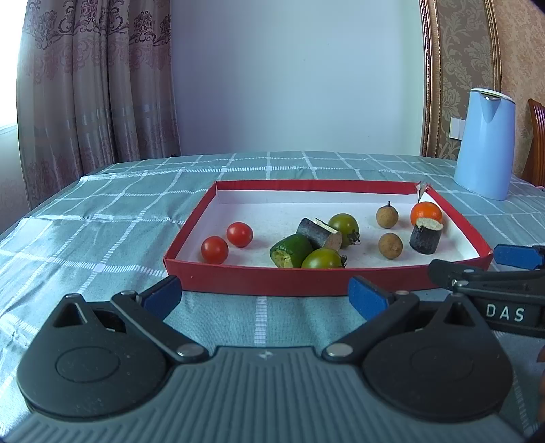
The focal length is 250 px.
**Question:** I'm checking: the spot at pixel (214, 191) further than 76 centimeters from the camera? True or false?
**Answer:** false

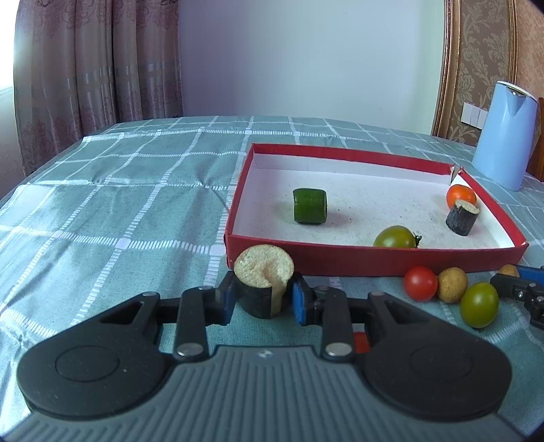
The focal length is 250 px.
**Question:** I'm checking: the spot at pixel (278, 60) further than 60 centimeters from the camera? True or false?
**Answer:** true

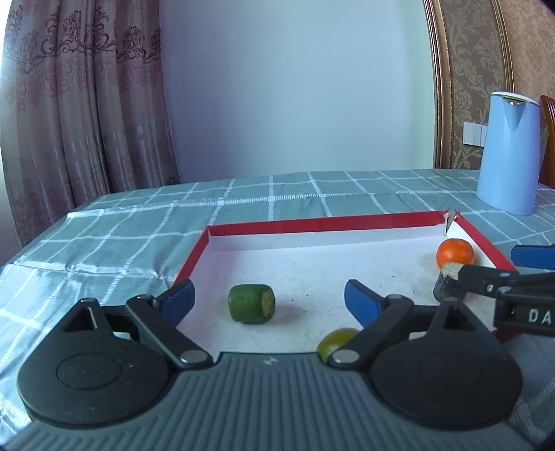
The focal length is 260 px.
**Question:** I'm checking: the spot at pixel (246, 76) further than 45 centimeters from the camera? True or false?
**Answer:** true

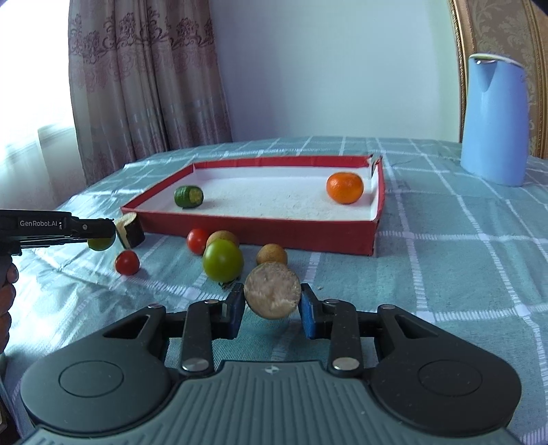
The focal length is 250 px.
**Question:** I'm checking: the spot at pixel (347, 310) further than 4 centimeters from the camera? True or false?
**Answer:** true

